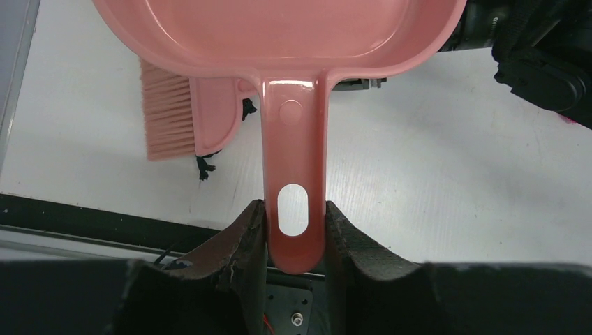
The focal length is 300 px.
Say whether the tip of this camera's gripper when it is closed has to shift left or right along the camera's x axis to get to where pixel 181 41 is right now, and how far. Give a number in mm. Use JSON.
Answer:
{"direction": "left", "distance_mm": 52}

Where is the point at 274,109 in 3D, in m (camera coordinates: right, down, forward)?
(-0.012, -0.024, 0.114)

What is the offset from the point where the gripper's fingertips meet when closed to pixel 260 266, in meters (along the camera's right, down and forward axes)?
(-0.014, 0.012, -0.048)

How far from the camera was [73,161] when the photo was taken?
334 mm

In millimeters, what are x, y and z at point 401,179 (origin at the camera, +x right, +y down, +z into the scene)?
(115, 6, 369)

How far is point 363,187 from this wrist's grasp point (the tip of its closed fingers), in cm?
22.6

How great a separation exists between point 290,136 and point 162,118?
0.274m

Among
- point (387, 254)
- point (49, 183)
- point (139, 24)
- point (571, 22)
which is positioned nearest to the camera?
point (387, 254)

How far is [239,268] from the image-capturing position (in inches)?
2.81

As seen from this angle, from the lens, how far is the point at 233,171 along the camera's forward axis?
0.350 meters

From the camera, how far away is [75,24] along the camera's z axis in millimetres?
338

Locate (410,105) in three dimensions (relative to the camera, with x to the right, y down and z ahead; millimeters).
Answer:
(127, -85, 373)

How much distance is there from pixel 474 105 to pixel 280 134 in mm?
352

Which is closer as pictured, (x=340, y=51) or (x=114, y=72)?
(x=340, y=51)

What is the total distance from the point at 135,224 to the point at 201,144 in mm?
126

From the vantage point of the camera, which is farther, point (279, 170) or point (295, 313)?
point (295, 313)

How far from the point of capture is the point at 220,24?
130mm

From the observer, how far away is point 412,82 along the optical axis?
0.374 metres

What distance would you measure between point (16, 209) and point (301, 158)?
15.44 inches

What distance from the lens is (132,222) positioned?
34.0cm

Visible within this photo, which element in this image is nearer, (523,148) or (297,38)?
(297,38)

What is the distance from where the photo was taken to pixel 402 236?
14.47 inches

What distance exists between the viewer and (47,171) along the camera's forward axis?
0.331 m

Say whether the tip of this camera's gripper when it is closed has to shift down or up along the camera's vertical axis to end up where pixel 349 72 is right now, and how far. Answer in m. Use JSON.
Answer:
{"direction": "up", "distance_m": 0.055}

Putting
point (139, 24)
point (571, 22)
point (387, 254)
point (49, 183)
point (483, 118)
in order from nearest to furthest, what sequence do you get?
point (387, 254)
point (139, 24)
point (571, 22)
point (49, 183)
point (483, 118)

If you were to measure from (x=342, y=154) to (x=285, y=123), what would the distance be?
9.99 inches

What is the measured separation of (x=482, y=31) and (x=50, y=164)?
1.460ft
